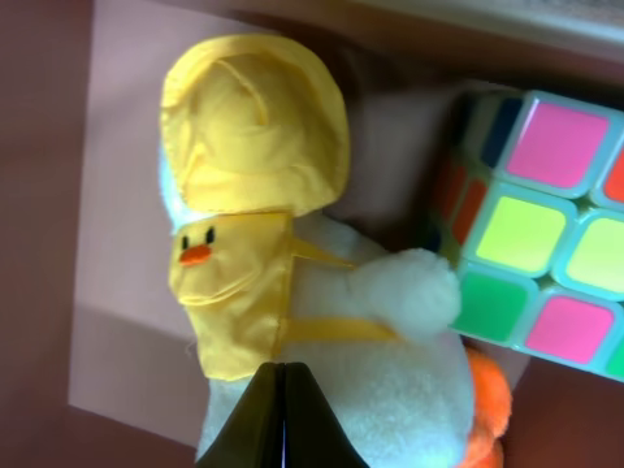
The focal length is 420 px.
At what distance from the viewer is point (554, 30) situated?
2.13 inches

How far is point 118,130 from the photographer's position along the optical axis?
15.3cm

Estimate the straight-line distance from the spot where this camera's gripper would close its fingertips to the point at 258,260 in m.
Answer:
0.03

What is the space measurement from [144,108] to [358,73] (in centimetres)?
7.7

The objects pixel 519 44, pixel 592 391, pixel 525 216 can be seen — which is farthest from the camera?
pixel 592 391

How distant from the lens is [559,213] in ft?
0.30

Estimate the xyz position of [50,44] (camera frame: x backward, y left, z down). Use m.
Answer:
(-0.123, 0.081, -0.059)

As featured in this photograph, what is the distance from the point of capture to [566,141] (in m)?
0.09

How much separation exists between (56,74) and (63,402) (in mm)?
150

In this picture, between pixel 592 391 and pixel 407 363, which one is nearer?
pixel 407 363

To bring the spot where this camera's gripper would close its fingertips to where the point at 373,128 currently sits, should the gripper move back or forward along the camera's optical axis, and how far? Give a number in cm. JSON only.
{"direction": "forward", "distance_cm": 4.9}

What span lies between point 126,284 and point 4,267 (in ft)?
0.17

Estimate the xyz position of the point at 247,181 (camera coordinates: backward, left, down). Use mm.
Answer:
(-105, 16, -13)

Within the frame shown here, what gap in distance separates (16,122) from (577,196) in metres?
0.15

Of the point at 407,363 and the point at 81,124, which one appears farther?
the point at 81,124

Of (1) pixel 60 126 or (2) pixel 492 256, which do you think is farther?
(1) pixel 60 126

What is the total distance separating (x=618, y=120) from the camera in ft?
0.28

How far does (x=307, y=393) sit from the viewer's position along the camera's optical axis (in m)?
0.08

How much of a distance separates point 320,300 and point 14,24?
0.11 m

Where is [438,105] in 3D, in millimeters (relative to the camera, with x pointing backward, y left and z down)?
(-139, -40, -41)

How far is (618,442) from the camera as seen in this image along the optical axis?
0.398ft

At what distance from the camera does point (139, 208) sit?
6.36 inches

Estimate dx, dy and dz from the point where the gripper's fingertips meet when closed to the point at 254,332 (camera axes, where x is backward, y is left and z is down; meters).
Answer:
(-0.008, 0.006, -0.011)

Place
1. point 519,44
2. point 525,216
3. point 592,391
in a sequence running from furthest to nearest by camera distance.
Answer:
point 592,391
point 525,216
point 519,44

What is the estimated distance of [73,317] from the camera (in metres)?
0.18

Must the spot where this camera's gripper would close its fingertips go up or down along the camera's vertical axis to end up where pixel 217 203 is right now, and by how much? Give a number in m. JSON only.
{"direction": "up", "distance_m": 0.042}
